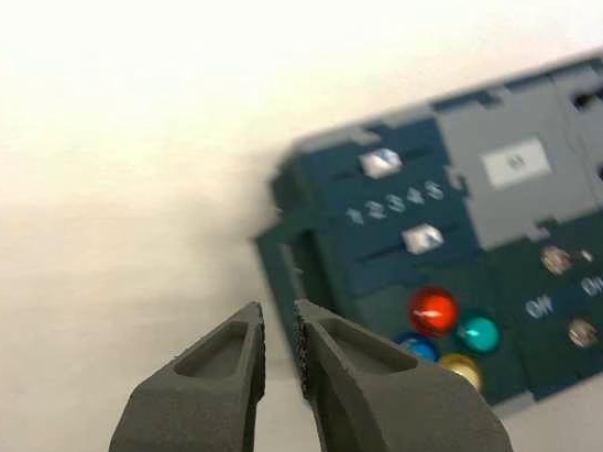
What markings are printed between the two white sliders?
The numbers 1 2 3 4 5
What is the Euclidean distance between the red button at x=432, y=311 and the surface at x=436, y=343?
roughly 2.5 cm
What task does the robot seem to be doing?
Reaching toward a control panel
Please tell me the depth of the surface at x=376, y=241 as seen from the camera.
roughly 32.4 cm
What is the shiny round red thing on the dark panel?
It looks like a round red button or light.
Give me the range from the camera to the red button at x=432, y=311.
roughly 31.9 cm
